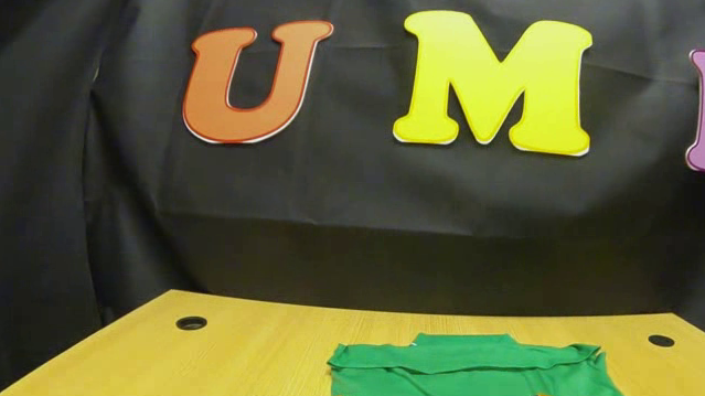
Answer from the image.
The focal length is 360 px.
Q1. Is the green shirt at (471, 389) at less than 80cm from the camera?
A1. yep

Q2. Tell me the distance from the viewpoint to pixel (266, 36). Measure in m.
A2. around 0.609m

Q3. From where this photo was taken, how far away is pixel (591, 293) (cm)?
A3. around 52.0cm

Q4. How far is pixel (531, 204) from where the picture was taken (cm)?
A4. around 53.0cm

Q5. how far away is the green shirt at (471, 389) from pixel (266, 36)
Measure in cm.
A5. around 74.1cm

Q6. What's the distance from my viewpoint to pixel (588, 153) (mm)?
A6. around 502mm

